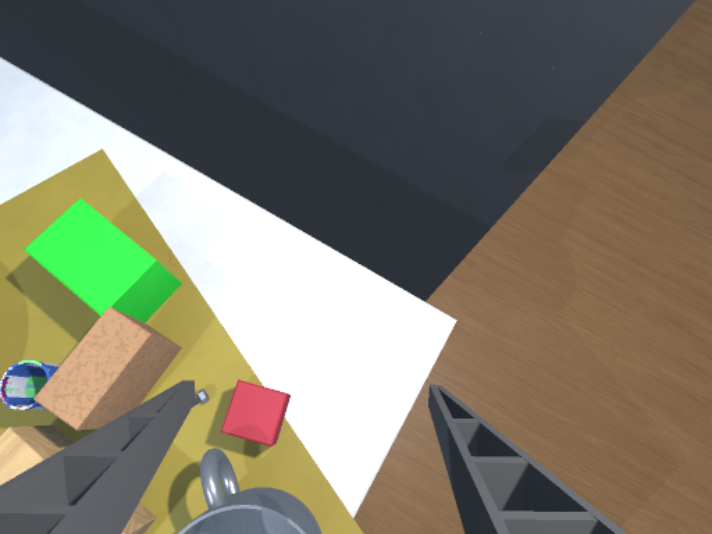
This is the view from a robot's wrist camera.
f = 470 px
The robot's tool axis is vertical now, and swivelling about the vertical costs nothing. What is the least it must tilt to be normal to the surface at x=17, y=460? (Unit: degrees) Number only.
0
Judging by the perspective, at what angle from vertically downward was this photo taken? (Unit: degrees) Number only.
17
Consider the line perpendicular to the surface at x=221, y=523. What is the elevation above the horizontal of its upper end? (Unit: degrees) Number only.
90
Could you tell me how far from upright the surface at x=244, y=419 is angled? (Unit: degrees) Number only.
90
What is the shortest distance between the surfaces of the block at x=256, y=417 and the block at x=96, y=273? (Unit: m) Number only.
0.091
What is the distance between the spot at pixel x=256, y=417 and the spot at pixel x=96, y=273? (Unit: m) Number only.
0.145
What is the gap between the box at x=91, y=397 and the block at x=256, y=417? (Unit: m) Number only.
0.057
